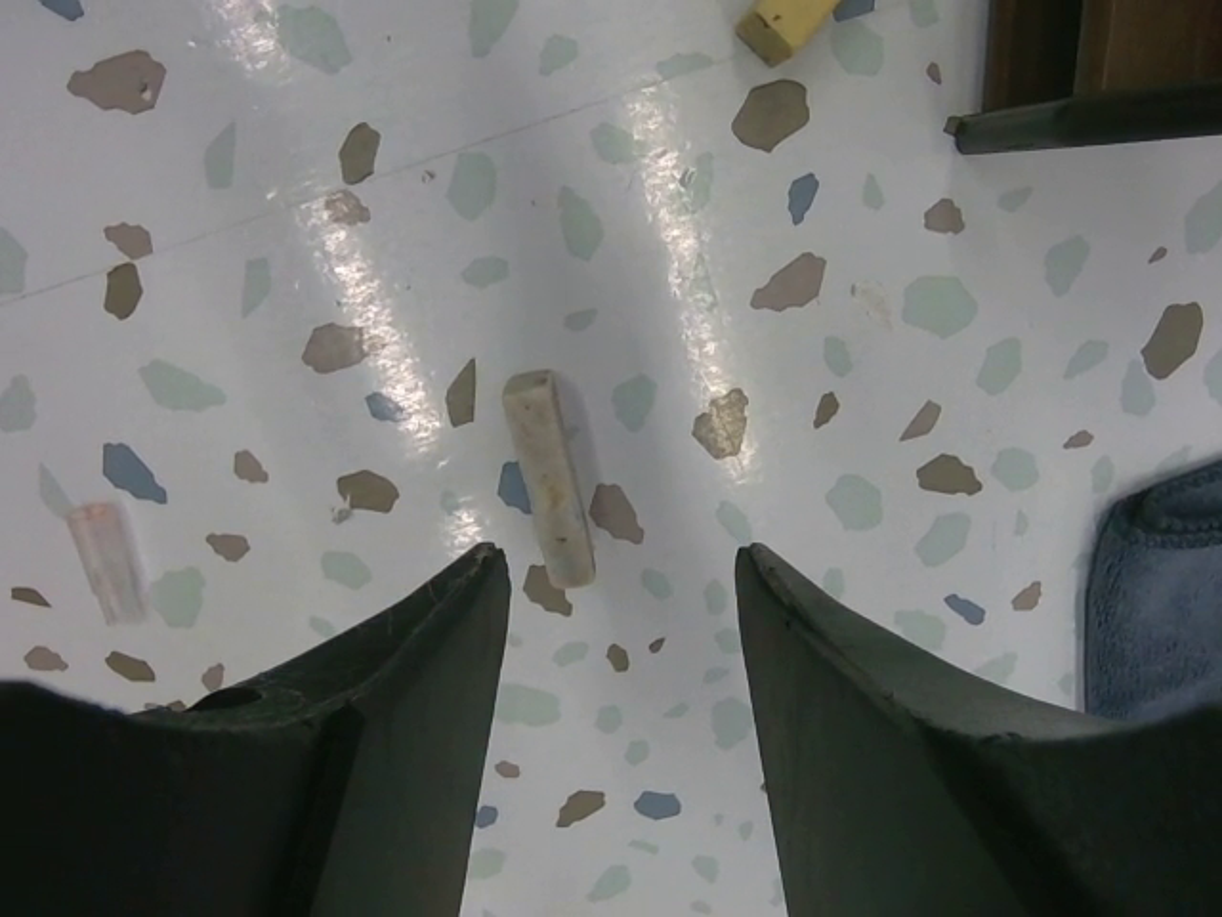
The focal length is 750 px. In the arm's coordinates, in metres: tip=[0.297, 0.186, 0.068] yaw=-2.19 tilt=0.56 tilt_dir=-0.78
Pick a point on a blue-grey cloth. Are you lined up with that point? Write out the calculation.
Blue-grey cloth: at (1152, 648)
Where the gripper would land: (599, 465)
Error right in the image ≈ 0.167 m
Error up in the image ≈ -0.058 m
Image right, in the arm's axes = (cos(yaw), sin(yaw)) = (cos(-2.19), sin(-2.19)) = (-0.580, -0.814)
Image up, in the arm's axes = (-sin(yaw), cos(yaw)) = (0.814, -0.580)
Move = error right · image right + error up · image up = 0.167 · (-0.580, -0.814) + (-0.058) · (0.814, -0.580) = (-0.144, -0.102) m
Target = tip + move = (0.297, 0.186) + (-0.144, -0.102) = (0.153, 0.084) m
Distance to move = √((-0.144)² + (-0.102)²) = 0.176 m
Lined up (within 0.02 m)? 0.176 ≥ 0.02, so no
